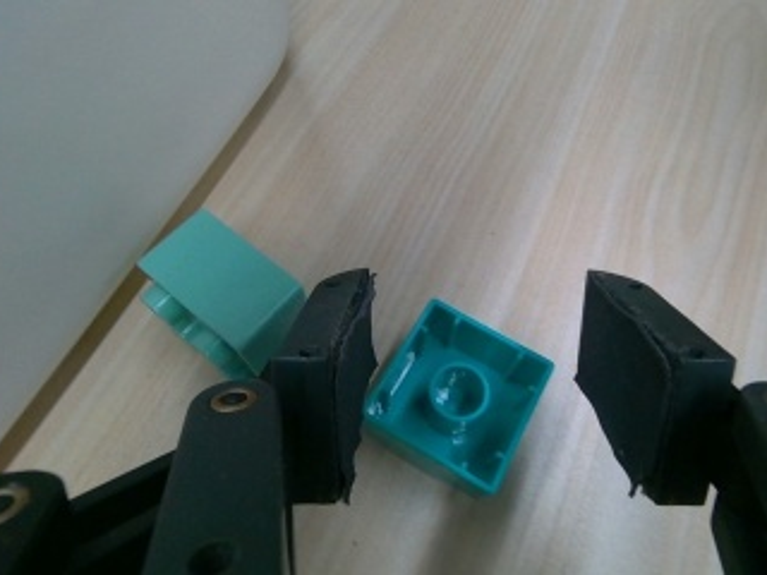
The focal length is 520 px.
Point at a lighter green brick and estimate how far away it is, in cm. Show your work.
Pixel: (219, 298)
Edges: (181, 337), (257, 250)
Span in pixels = sqrt((257 - 181)**2 + (337 - 250)**2) = 116 px
Physical span ~ 2.6 cm
Distance from the camera = focal length * physical span / span in pixels = 520 * 2.6 / 116 = 11.7 cm
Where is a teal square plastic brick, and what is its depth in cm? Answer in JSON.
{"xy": [461, 396], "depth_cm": 12.5}
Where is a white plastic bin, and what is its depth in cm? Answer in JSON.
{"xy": [46, 180], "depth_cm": 9.6}
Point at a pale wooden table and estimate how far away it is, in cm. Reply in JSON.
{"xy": [645, 144], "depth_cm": 17.7}
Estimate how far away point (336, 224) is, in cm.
15.5
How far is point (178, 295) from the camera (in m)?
0.108
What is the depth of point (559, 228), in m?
0.160
